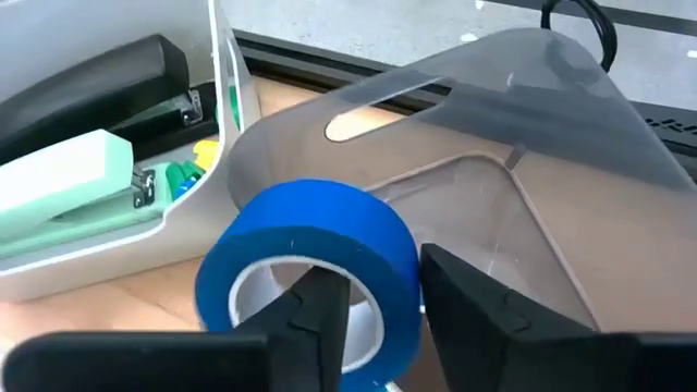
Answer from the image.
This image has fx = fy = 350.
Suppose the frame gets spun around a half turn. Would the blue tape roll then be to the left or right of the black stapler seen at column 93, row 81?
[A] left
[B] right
A
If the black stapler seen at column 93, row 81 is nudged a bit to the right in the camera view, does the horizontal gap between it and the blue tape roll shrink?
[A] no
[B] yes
B
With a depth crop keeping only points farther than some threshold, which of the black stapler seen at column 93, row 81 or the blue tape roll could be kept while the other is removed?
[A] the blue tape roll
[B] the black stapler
B
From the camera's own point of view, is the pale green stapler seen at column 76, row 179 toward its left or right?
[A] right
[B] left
B
